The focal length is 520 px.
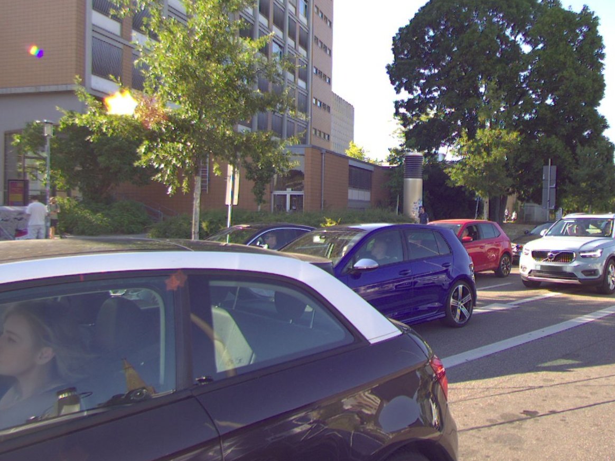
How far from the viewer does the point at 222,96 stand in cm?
1174

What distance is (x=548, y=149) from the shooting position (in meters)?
34.1

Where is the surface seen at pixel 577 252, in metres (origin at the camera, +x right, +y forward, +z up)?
(5.30, 9.88, -0.42)

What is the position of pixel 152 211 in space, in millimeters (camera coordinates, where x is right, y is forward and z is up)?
(-9357, 33099, 1165)

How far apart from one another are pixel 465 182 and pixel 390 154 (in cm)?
1183

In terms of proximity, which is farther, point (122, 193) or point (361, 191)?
point (361, 191)

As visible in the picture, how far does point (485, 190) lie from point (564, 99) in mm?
20710

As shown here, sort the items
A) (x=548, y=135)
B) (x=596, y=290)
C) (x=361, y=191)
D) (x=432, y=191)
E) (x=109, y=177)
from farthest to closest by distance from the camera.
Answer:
1. (x=432, y=191)
2. (x=361, y=191)
3. (x=548, y=135)
4. (x=109, y=177)
5. (x=596, y=290)

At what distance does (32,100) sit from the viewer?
103 ft

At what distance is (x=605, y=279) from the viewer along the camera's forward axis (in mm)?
9763

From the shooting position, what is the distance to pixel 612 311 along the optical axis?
7.88 metres

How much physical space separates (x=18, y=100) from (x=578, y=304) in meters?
32.3

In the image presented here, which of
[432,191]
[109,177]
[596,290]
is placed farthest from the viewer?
[432,191]

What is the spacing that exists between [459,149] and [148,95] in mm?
12290

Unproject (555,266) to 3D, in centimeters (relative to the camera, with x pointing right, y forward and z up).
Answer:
(500, 1017, -71)

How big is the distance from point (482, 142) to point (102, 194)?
80.6 ft

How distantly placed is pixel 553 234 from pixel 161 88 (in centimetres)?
856

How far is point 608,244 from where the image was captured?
9979 mm

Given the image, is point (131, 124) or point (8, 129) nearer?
point (131, 124)

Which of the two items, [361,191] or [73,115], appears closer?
[73,115]

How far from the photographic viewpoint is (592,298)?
917cm

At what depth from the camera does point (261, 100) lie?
11.1 m

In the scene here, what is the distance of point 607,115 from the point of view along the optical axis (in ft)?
115
